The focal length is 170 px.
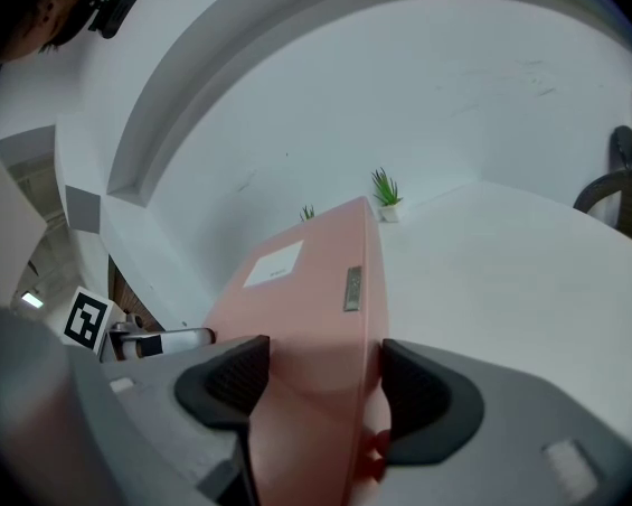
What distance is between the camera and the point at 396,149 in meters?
0.36

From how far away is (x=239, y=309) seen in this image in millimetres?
131

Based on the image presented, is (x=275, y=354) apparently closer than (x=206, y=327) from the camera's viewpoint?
Yes

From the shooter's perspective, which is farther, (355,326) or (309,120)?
(309,120)

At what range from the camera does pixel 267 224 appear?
0.54 metres

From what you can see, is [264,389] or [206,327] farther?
[206,327]

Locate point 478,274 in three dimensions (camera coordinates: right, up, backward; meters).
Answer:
(0.213, -0.028, -0.167)

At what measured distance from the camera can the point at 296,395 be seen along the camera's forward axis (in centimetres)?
7.1

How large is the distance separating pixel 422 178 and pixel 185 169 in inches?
31.26

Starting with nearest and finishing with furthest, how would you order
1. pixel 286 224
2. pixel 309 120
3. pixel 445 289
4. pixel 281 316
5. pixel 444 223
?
pixel 281 316 < pixel 445 289 < pixel 444 223 < pixel 309 120 < pixel 286 224

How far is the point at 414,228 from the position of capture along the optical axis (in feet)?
1.07

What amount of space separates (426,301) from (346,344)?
170mm

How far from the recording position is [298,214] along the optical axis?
501 mm

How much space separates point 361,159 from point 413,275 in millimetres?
320

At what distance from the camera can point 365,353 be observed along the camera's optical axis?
0.07 meters

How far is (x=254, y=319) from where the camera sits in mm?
118

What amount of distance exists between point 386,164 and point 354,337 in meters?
0.44

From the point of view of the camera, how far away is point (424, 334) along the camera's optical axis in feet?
0.53

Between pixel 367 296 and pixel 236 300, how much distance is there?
113mm

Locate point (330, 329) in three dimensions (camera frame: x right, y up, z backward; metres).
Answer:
(0.008, -0.043, -0.090)

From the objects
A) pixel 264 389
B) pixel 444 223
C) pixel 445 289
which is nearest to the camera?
pixel 264 389

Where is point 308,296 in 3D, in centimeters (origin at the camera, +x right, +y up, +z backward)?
(-0.5, -2.9, -11.0)

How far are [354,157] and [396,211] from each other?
176 millimetres
